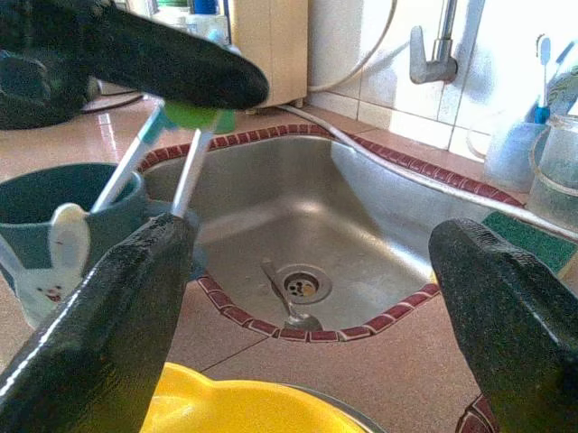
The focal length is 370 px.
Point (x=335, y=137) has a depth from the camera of 586 mm.
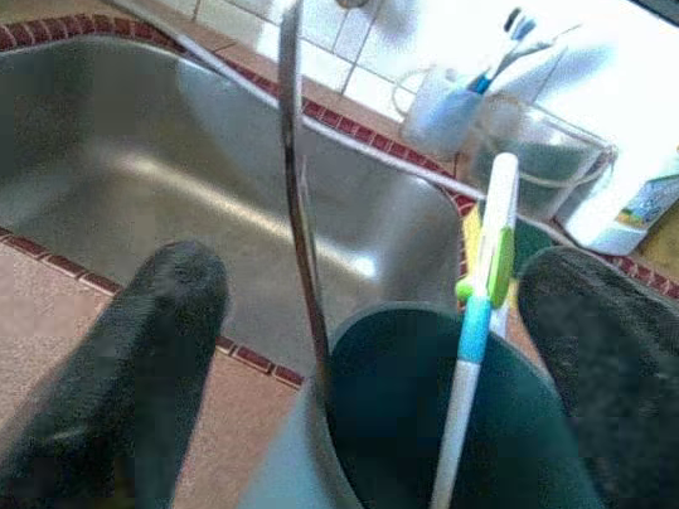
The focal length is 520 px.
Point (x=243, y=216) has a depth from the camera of 553 mm.
